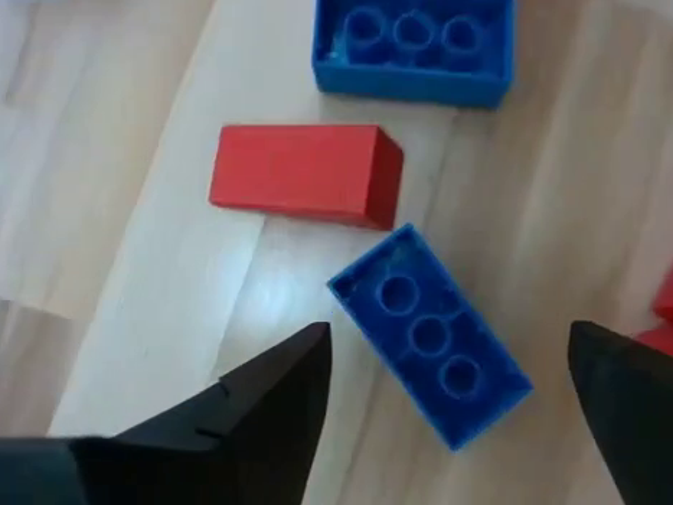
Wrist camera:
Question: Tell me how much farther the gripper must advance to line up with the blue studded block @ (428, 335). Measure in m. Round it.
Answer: approx. 0.03 m

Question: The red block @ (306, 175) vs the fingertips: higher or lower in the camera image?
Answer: higher

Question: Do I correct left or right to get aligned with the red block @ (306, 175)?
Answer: left

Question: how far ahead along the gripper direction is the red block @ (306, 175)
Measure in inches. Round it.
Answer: approx. 2 in

